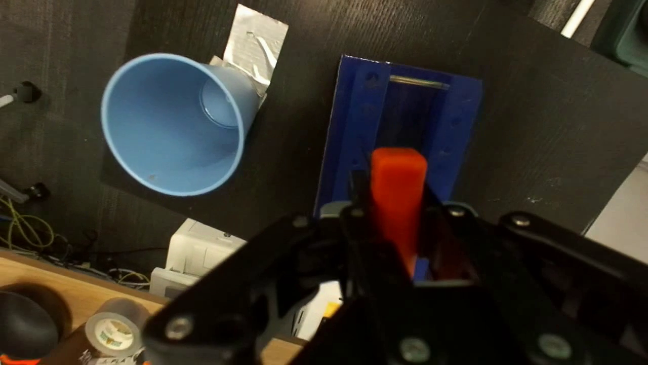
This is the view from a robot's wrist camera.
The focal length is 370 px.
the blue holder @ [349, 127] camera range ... 28.7 cm
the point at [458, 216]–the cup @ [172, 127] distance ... 25.2 cm
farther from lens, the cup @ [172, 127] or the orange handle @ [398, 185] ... The cup
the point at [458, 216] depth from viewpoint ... 12.6 cm
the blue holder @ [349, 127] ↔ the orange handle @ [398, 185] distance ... 14.9 cm
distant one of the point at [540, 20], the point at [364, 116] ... The point at [540, 20]
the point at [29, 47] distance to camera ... 126.4 cm
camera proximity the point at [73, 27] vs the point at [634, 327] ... The point at [634, 327]
